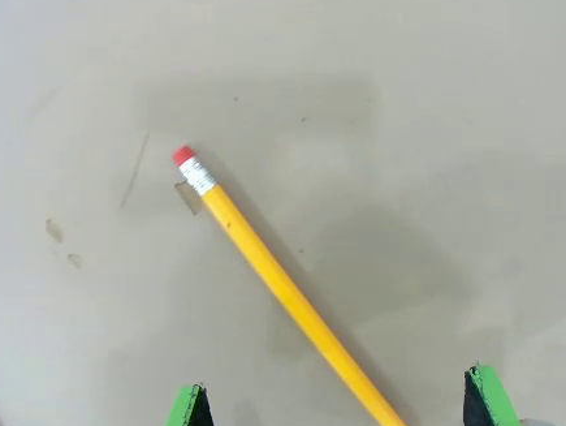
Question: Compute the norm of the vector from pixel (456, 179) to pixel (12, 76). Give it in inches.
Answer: 7

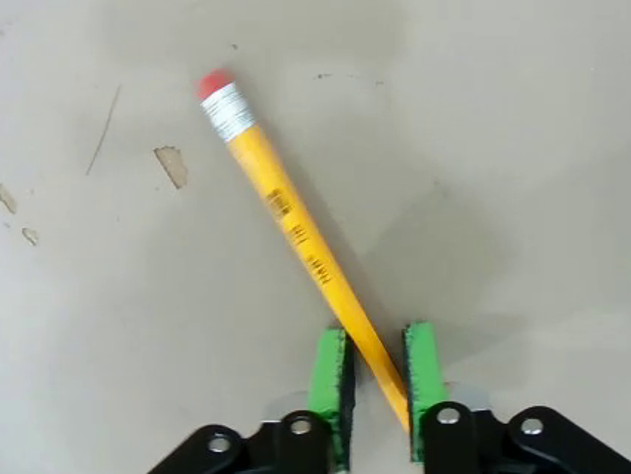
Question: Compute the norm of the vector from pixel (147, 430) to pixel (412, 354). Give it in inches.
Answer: 4

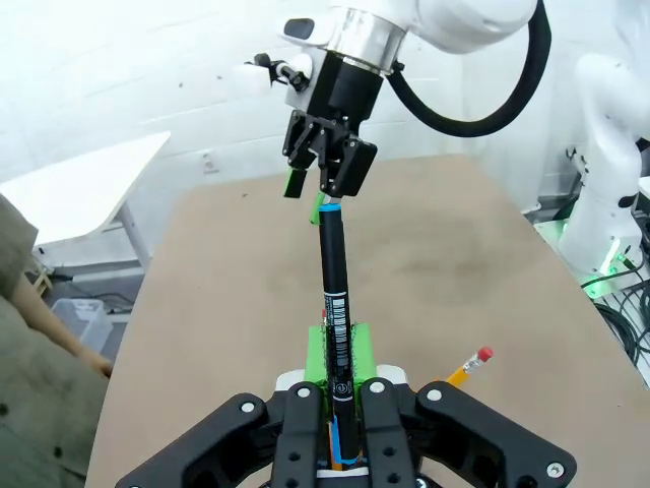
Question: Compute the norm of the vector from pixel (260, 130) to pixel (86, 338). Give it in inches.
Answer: 47

